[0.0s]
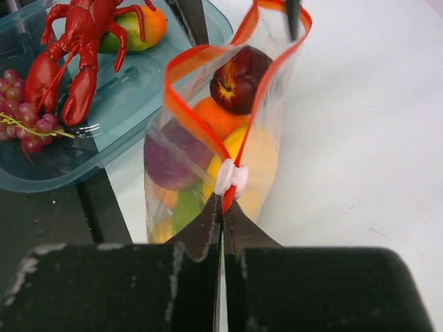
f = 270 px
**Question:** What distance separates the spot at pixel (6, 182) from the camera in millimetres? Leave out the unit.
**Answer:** 279

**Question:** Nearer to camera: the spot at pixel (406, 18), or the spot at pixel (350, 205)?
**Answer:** spot at pixel (350, 205)

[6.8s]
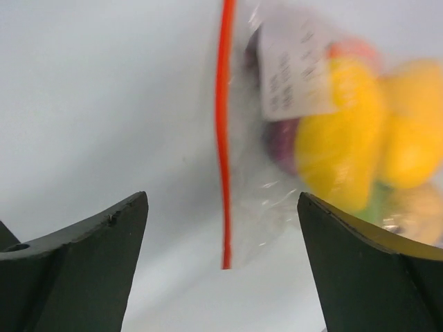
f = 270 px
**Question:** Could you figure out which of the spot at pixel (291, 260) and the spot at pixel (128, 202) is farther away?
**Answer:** spot at pixel (291, 260)

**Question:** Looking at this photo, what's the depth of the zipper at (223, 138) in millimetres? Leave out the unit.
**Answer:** 278

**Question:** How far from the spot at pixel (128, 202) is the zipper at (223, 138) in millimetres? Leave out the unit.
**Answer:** 164

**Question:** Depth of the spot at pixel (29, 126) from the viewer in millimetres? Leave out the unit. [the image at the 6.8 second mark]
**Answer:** 235

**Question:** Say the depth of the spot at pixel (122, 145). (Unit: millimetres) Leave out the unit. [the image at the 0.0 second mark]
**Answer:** 321

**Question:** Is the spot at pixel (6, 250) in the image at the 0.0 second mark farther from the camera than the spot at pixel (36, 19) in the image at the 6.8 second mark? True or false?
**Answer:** true

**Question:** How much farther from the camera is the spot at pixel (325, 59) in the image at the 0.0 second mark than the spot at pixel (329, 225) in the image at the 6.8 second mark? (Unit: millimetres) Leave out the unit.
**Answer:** 359

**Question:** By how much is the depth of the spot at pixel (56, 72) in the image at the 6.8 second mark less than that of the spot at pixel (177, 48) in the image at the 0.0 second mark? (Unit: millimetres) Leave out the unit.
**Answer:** 219

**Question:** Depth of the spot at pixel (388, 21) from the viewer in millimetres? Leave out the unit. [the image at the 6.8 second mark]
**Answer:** 318

